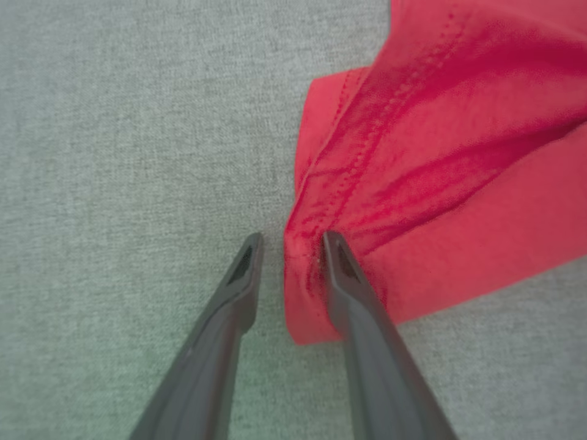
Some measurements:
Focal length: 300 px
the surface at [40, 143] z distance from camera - 4.4 in.
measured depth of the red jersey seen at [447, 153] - 4.2 in.
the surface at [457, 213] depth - 4.1 in.
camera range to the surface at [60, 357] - 3.8 in.
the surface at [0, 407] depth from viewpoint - 3.6 in.
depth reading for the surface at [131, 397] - 3.7 in.
